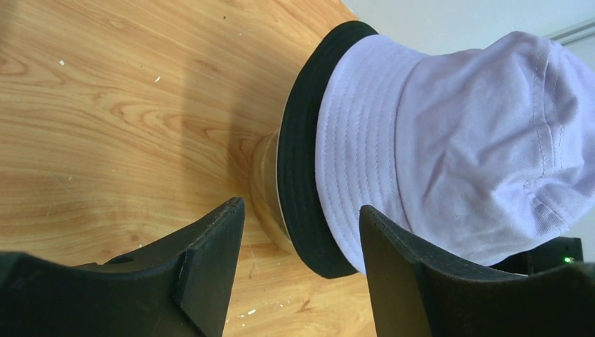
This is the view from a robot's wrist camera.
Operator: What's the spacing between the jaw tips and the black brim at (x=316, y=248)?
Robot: From the end effector fingertips to the black brim at (x=316, y=248) it is 0.092 m.
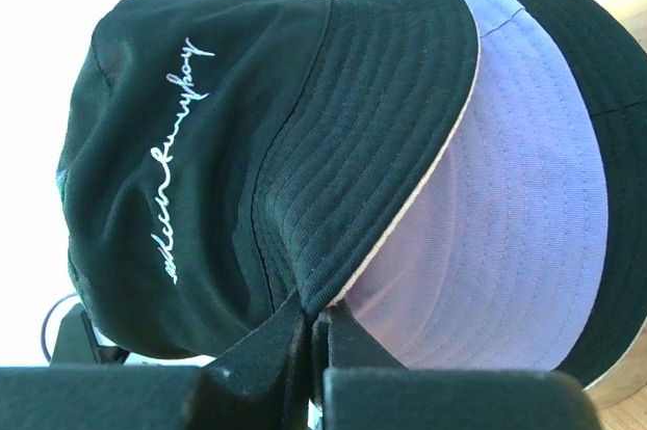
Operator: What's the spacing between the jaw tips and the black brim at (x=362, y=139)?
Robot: From the end effector fingertips to the black brim at (x=362, y=139) it is 0.051 m.
